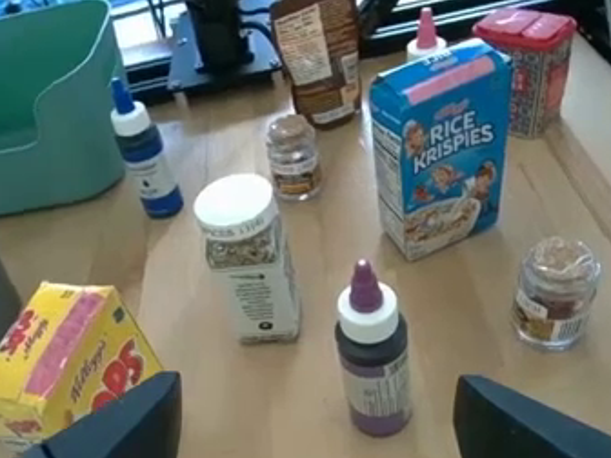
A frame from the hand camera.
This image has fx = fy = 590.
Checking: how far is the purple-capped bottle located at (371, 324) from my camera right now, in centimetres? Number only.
26.7
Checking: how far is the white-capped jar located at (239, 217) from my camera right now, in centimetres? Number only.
31.9
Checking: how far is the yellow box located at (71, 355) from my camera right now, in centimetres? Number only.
25.7
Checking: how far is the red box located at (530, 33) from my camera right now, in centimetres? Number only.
43.5
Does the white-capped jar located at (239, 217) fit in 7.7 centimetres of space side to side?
yes
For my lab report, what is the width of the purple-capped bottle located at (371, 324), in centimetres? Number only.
3.2
